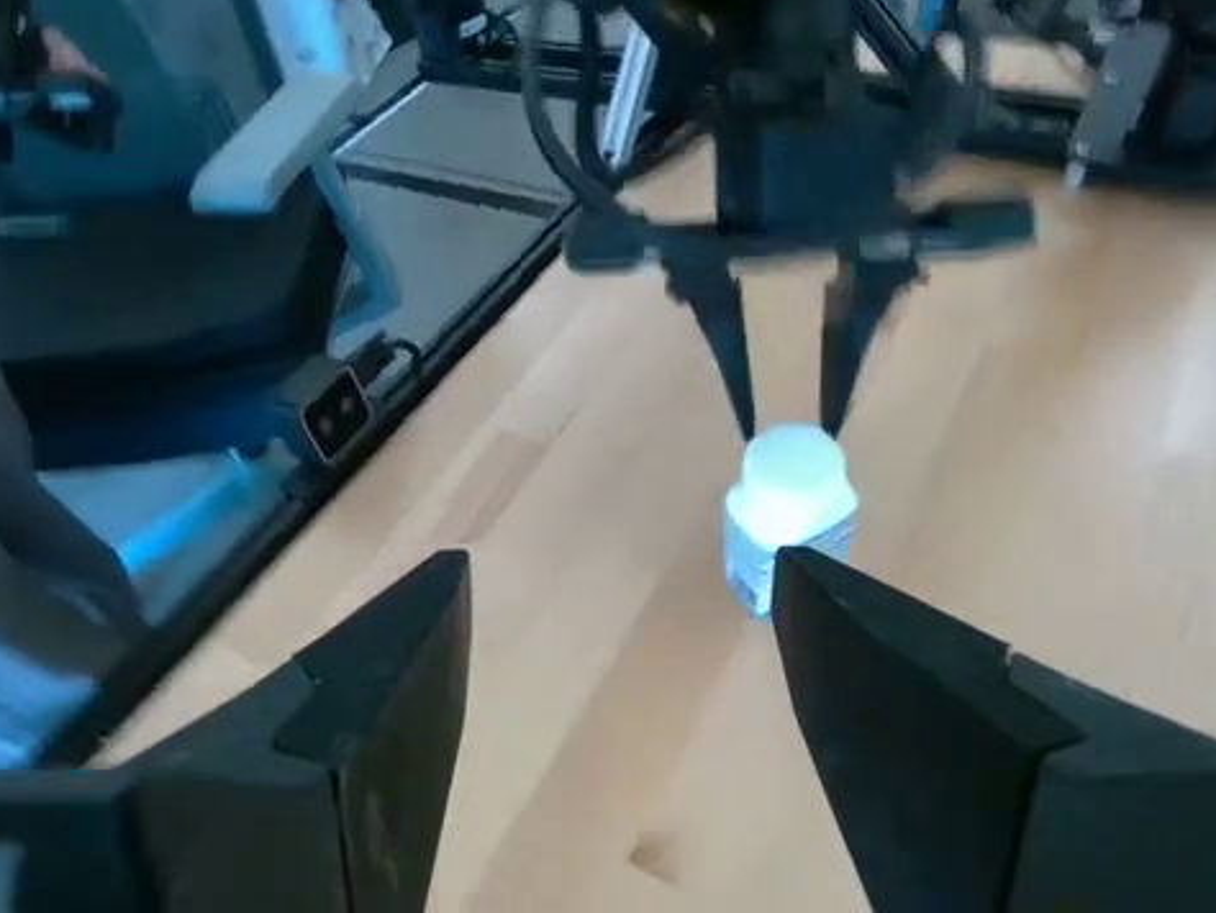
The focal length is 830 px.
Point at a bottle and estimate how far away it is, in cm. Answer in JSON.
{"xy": [793, 498], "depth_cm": 32.9}
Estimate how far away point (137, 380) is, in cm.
99.7
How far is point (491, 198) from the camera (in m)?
2.282
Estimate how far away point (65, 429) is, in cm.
104.6
